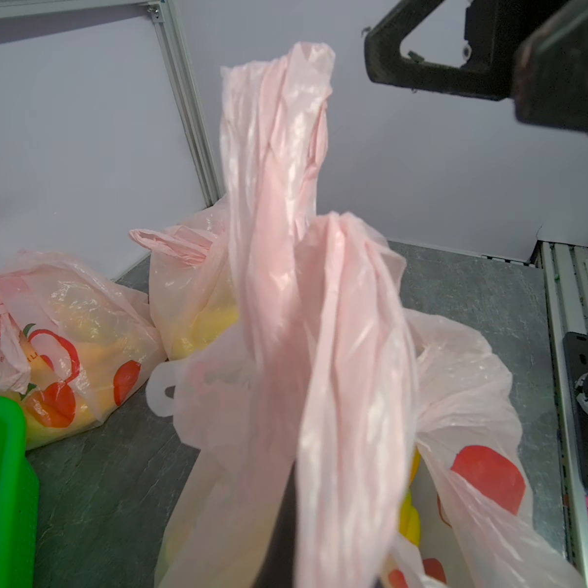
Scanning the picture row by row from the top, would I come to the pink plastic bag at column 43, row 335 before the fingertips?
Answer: yes
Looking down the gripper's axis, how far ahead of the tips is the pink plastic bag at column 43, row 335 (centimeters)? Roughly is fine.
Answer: roughly 24cm
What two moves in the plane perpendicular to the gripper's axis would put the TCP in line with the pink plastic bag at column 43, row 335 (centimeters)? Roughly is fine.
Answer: left 29cm / down 12cm
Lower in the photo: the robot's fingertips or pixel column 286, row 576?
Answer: pixel column 286, row 576
